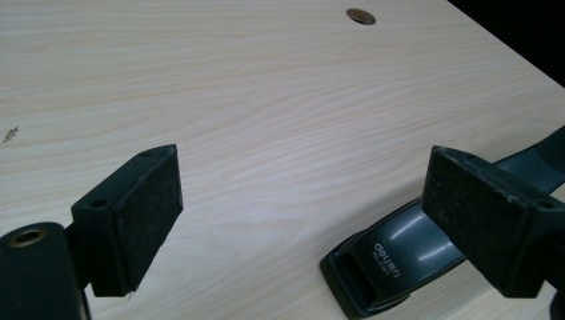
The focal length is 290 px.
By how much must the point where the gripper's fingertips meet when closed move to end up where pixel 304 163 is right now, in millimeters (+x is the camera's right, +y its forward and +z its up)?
(10, 147, 3)

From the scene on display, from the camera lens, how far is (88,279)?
2.62 inches

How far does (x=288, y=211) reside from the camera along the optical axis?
0.228 meters

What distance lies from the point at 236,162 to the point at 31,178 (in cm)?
14.5

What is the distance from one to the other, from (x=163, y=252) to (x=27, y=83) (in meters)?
0.199

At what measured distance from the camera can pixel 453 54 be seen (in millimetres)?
447

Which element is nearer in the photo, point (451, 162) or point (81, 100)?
point (451, 162)

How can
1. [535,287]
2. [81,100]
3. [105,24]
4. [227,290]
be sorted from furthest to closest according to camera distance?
[105,24] > [81,100] > [227,290] > [535,287]

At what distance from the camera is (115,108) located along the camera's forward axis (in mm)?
251

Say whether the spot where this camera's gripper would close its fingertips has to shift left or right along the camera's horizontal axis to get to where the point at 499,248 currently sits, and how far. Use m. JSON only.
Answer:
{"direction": "right", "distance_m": 0.044}

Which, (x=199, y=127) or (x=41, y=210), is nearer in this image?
(x=41, y=210)

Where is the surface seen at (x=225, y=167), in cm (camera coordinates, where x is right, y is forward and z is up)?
(-4.6, 24.0, -0.7)

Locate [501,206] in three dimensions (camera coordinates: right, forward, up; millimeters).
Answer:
(54, 70, -11)

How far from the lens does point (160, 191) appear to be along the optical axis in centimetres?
8.4

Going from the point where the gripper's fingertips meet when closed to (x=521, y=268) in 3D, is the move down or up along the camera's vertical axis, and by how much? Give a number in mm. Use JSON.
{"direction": "down", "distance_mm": 19}

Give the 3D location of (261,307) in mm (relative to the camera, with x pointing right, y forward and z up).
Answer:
(-12, 184, -95)

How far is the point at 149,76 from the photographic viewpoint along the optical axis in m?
0.282

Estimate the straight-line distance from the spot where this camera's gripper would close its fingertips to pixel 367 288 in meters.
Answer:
0.106

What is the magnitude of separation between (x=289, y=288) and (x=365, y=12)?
1.459 ft

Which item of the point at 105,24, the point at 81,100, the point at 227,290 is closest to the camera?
the point at 227,290

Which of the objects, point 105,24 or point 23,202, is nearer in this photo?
point 23,202

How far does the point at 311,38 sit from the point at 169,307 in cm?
34.6

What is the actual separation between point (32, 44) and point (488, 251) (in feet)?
1.243

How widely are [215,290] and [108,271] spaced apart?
0.431 ft

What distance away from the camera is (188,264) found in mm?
190

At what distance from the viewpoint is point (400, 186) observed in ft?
0.880

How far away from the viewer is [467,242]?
0.268 ft
